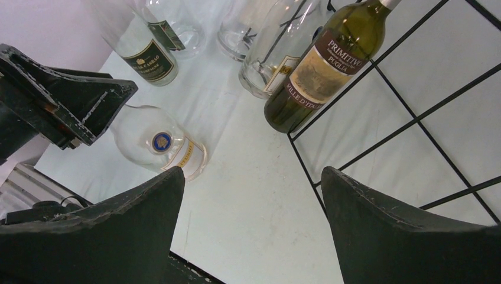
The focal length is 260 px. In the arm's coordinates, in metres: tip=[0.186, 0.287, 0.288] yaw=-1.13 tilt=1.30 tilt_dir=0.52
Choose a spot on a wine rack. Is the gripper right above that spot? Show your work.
Wine rack: pixel (472, 189)
Spot straight below the gripper: (301, 221)
Gap right in the picture ≈ 0.175 m
Gap up in the picture ≈ 0.009 m
Picture right, in the arm's axes = (cos(yaw), sin(yaw)) = (cos(-1.13), sin(-1.13)) = (0.427, -0.904)
Picture up, in the arm's axes = (-sin(yaw), cos(yaw)) = (0.904, 0.427)
Move = gap right × picture right + gap up × picture up = 0.175 × (0.427, -0.904) + 0.009 × (0.904, 0.427) = (0.083, -0.154) m
Target = tip + move = (0.186, 0.287) + (0.083, -0.154) = (0.269, 0.133) m
Distance to move = √(0.083² + (-0.154)²) = 0.175 m
Lined up (within 0.02 m)? 0.175 ≥ 0.02, so no
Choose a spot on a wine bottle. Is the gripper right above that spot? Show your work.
Wine bottle: pixel (345, 47)
Spot straight below the gripper: (301, 221)
Gap right in the picture ≈ 0.084 m
Gap up in the picture ≈ 0.180 m
Picture right, in the arm's axes = (cos(yaw), sin(yaw)) = (cos(-1.13), sin(-1.13)) = (0.427, -0.904)
Picture up, in the arm's axes = (-sin(yaw), cos(yaw)) = (0.904, 0.427)
Move = gap right × picture right + gap up × picture up = 0.084 × (0.427, -0.904) + 0.180 × (0.904, 0.427) = (0.199, 0.001) m
Target = tip + move = (0.186, 0.287) + (0.199, 0.001) = (0.385, 0.288) m
Distance to move = √(0.199² + 0.001²) = 0.199 m
Lined up (within 0.02 m)? 0.199 ≥ 0.02, so no
